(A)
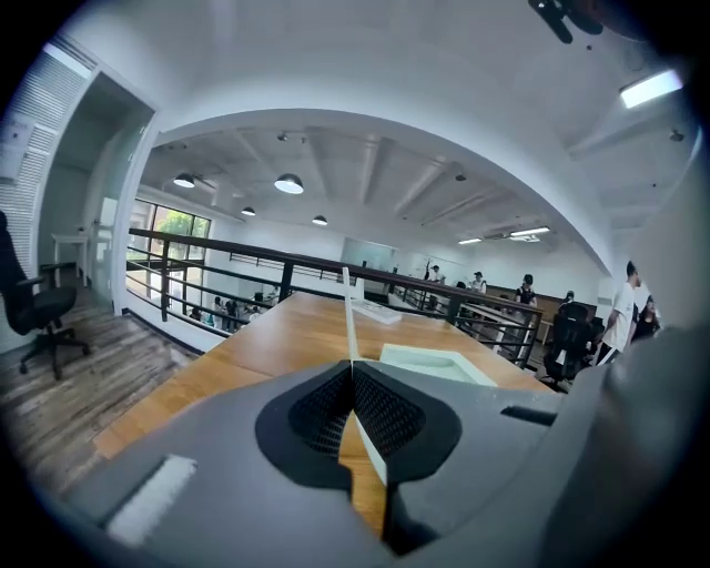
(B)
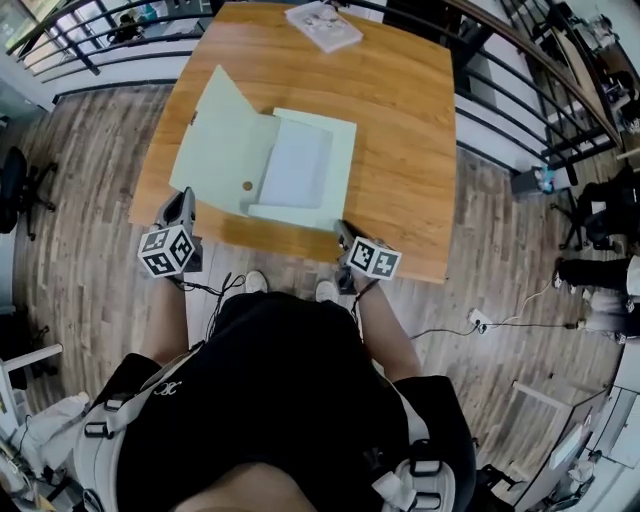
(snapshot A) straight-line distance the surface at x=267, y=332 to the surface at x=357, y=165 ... 4.98 m
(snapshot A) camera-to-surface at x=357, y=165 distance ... 4.12 m
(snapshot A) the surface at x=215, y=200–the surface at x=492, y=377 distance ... 6.08 m
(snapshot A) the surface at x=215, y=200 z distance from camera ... 3.74 m
